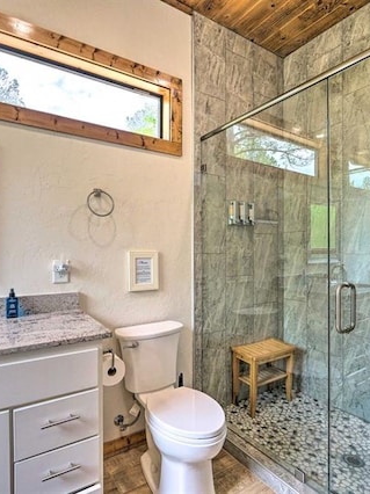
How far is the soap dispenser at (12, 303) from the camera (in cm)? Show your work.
Edges: (12, 288), (12, 318)
Real span ≈ 15.2 cm
Span in the image = 318 - 288 = 30 px
Focal length ≈ 310 px
Depth = focal length × real span / span in the image = 310 × 15.2 / 30 = 157.1 cm
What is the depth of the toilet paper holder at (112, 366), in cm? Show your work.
Edges: (108, 349), (113, 376)
Real span ≈ 14.1 cm
Span in the image = √((113 - 108)² + (376 - 349)²) = 27 px
Depth = focal length × real span / span in the image = 310 × 14.1 / 27 = 161.9 cm
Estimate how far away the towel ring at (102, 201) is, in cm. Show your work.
Edges: (99, 188), (99, 217)
Real span ≈ 17.3 cm
Span in the image = 217 - 188 = 29 px
Depth = focal length × real span / span in the image = 310 × 17.3 / 29 = 184.9 cm
